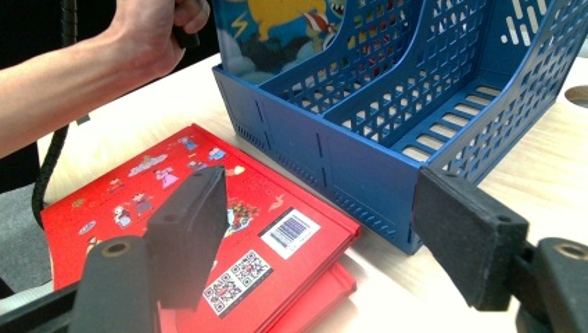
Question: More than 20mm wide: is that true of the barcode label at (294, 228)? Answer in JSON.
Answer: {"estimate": true}

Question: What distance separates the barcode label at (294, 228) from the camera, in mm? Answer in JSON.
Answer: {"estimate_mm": 213}

